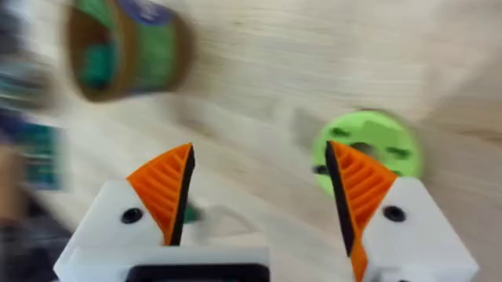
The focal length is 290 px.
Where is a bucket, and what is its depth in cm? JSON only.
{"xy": [129, 42], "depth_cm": 29.9}
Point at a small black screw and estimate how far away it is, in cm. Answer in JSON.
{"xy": [133, 215], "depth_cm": 14.6}
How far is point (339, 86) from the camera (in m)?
0.28
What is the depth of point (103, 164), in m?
0.52
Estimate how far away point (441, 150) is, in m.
0.24
